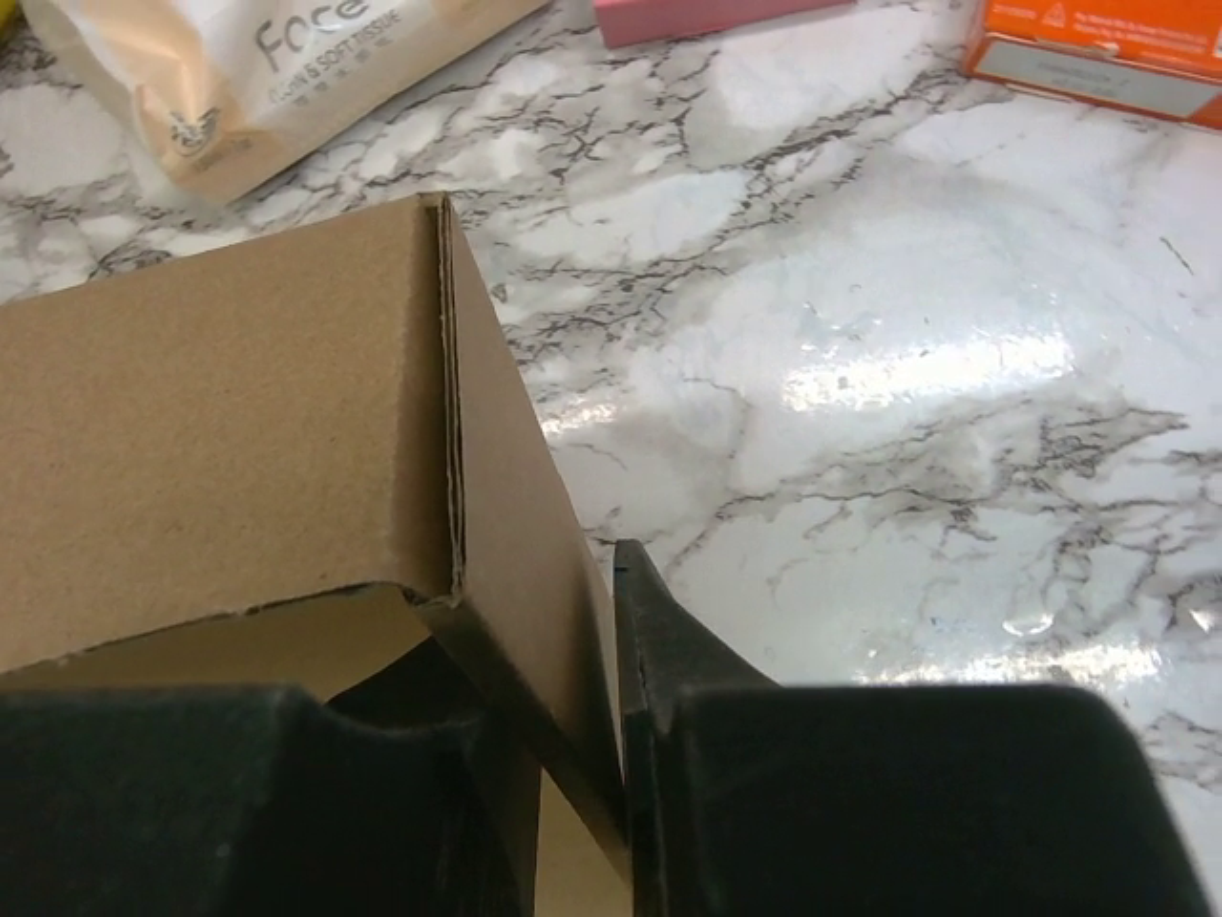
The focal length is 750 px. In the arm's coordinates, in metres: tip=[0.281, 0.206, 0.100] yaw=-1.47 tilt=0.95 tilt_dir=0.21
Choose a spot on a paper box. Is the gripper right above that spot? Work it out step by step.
Paper box: at (1135, 56)
Spot straight below the gripper: (585, 561)
Gap right in the image ≈ 0.138 m
Gap up in the image ≈ 0.128 m
Image right, in the arm's axes = (cos(yaw), sin(yaw)) = (cos(-1.47), sin(-1.47)) = (0.101, -0.995)
Image up, in the arm's axes = (-sin(yaw), cos(yaw)) = (0.995, 0.101)
Move = gap right × image right + gap up × image up = 0.138 × (0.101, -0.995) + 0.128 × (0.995, 0.101) = (0.141, -0.124) m
Goal = tip + move = (0.281, 0.206) + (0.141, -0.124) = (0.422, 0.082) m
Length of the move = √(0.141² + (-0.124)²) = 0.188 m
Lined up (within 0.02 m)? 0.188 ≥ 0.02, so no
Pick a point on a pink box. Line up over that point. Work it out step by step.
Pink box: at (634, 29)
Spot straight below the gripper: (585, 561)
Gap right in the image ≈ 0.003 m
Gap up in the image ≈ 0.160 m
Image right, in the arm's axes = (cos(yaw), sin(yaw)) = (cos(-1.47), sin(-1.47)) = (0.101, -0.995)
Image up, in the arm's axes = (-sin(yaw), cos(yaw)) = (0.995, 0.101)
Move = gap right × image right + gap up × image up = 0.003 × (0.101, -0.995) + 0.160 × (0.995, 0.101) = (0.160, 0.013) m
Goal = tip + move = (0.281, 0.206) + (0.160, 0.013) = (0.441, 0.219) m
Length of the move = √(0.160² + 0.013²) = 0.161 m
Lined up before the move (within 0.02 m)? 0.161 ≥ 0.02, so no
